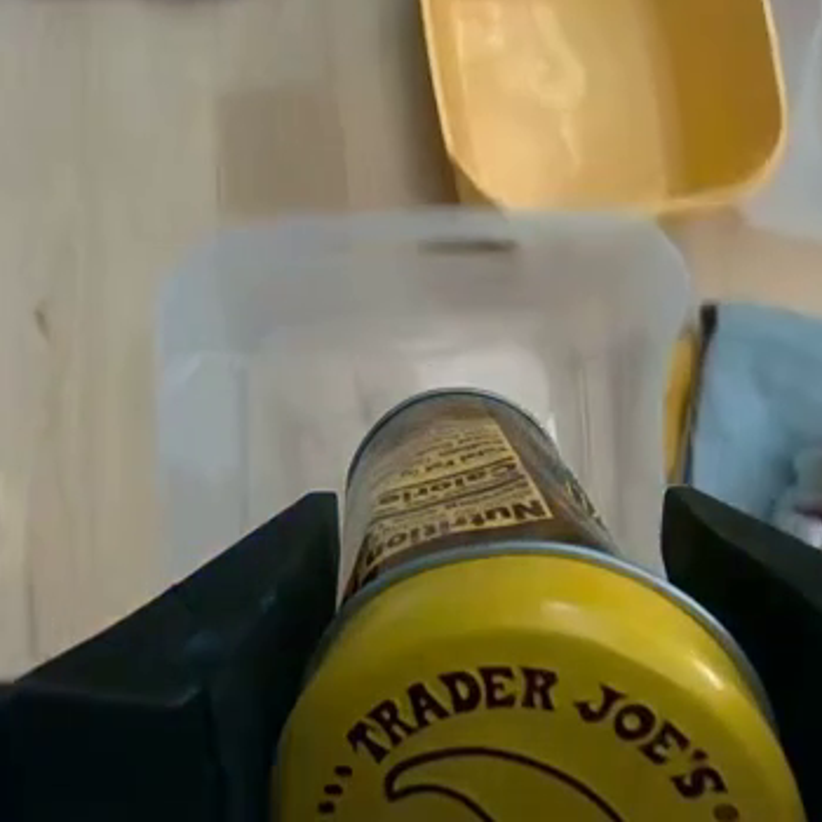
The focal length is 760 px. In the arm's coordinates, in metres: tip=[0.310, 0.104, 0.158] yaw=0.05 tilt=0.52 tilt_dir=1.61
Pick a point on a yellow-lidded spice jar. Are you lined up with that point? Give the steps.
Yellow-lidded spice jar: at (487, 593)
Going straight down, the gripper lands at: (500, 528)
Gap right in the picture ≈ -0.006 m
Gap up in the picture ≈ -0.005 m
Picture right, in the arm's axes = (cos(yaw), sin(yaw)) = (cos(0.05), sin(0.05)) = (0.999, 0.050)
Picture up, in the arm's axes = (-sin(yaw), cos(yaw)) = (-0.050, 0.999)
Move = gap right * picture right + gap up * picture up = -0.006 * (0.999, 0.050) + (-0.005) * (-0.050, 0.999) = (-0.006, -0.005) m
New position = tip + move = (0.310, 0.104) + (-0.006, -0.005) = (0.304, 0.099) m
Length of the move = sqrt((-0.006)^2 + (-0.005)^2) = 0.008 m
Lined up (within 0.02 m)? 0.008 < 0.02, so yes
